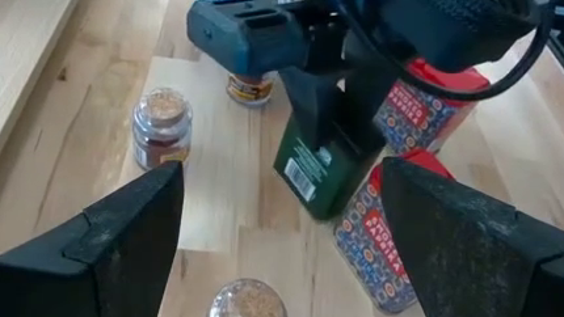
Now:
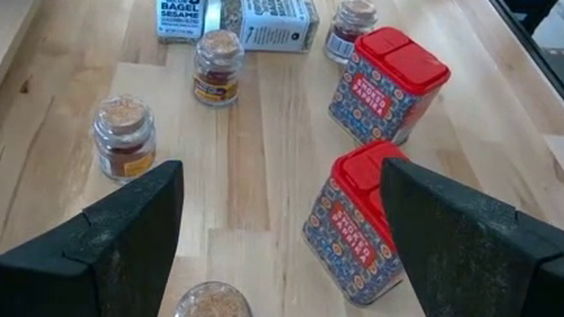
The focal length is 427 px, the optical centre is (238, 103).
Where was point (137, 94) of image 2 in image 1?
[175, 89]
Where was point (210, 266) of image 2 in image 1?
[240, 264]
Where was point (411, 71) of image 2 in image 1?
[450, 82]
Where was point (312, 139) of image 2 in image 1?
hidden
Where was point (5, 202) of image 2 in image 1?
[42, 186]
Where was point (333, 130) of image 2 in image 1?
hidden
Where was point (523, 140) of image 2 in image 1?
[558, 159]
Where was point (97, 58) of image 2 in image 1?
[133, 51]
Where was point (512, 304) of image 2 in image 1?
on the gripper
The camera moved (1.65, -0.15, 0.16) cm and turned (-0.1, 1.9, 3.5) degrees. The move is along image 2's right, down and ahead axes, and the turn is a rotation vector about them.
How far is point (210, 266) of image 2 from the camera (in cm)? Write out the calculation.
Match in image 1: (240, 264)
Lens distortion: small
Corrected for the turn = (240, 264) rotated by (0.1, -1.9, -3.5) degrees = (236, 263)
Shift in x = 236 − 210 = 26 px
Pixels from centre = 236 − 238 = -2 px
Depth = (focal length × move right − pixels from centre × move ahead) / shift = (427 × 1.65 − (-2) × 0.16) / 26 = (704.55 − (-0.32)) / 26 = 704.87 / 26 = 27.1 cm
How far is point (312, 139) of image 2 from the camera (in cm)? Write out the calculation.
Match in image 1: hidden, so can't triangulate
Depth by eye ≈ 35.8 cm
